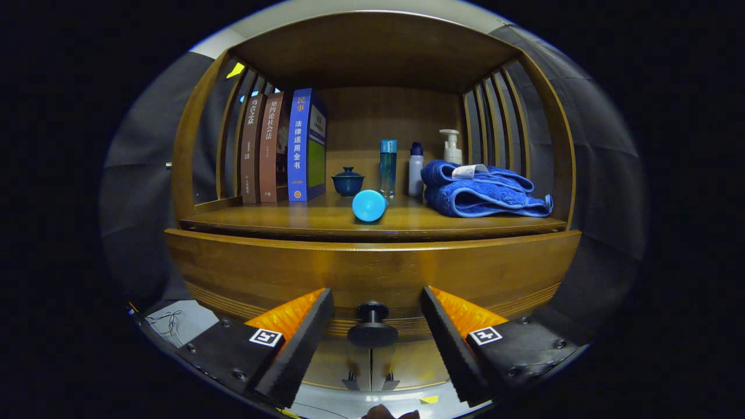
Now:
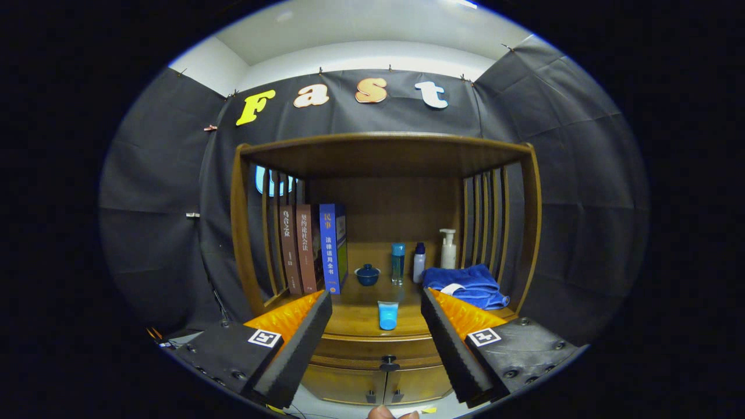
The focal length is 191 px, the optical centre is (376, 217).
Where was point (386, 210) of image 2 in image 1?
[375, 116]
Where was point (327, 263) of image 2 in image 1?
[294, 153]
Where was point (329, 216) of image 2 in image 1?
[304, 99]
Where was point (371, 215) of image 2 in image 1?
[357, 120]
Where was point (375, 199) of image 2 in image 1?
[362, 104]
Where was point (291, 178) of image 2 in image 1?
[270, 85]
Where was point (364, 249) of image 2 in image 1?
[347, 158]
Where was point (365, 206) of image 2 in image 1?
[351, 112]
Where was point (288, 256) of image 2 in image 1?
[246, 148]
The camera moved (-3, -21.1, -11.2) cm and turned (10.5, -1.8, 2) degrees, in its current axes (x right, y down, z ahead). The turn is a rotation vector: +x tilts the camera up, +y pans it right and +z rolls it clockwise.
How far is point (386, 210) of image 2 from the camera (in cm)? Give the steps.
Match in image 1: (375, 116)
Lens distortion: too large to triangulate
Depth ≈ 62.9 cm
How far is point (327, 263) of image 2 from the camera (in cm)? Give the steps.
Match in image 1: (294, 153)
Lens distortion: too large to triangulate
Depth ≈ 48.0 cm
